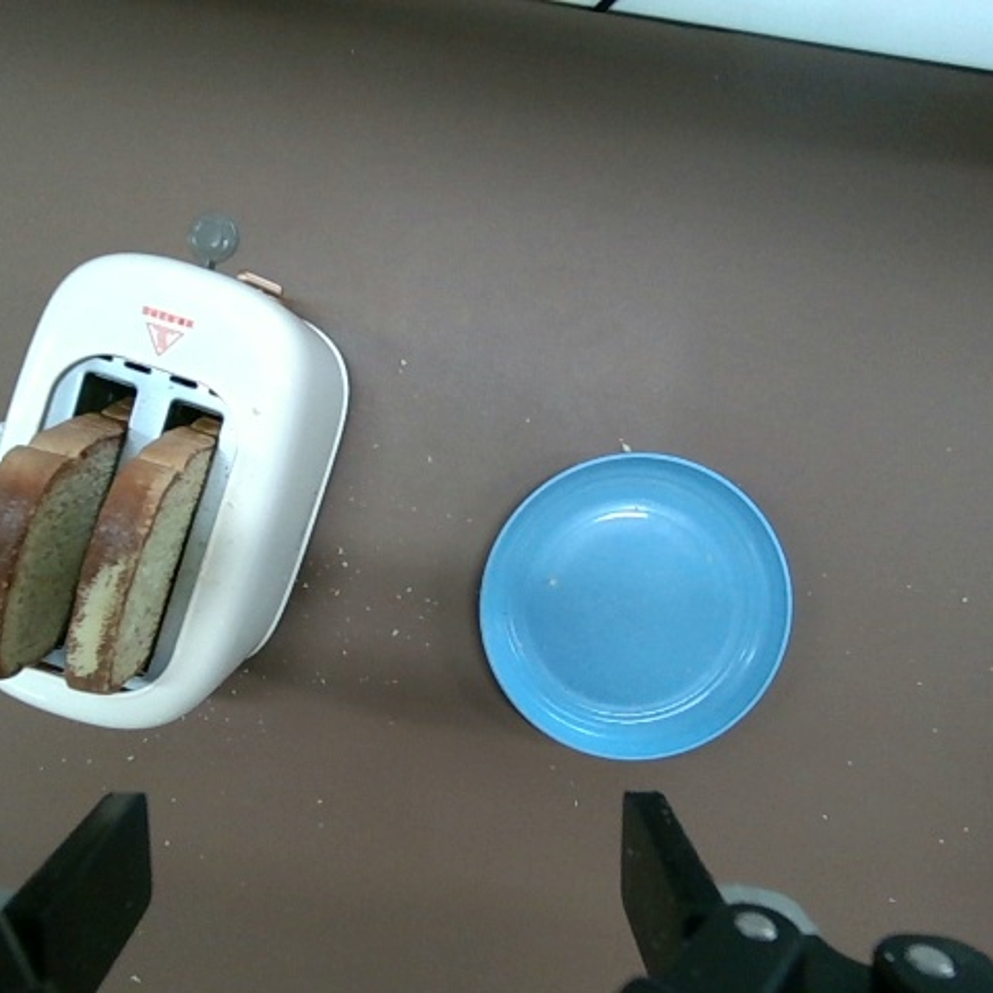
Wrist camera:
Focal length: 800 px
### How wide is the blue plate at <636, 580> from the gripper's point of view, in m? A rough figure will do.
~0.20 metres

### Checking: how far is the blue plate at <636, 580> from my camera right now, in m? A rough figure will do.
~0.52 metres

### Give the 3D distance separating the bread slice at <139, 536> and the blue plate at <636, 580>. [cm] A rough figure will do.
~33 centimetres

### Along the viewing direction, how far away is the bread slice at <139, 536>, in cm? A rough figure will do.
~29 centimetres

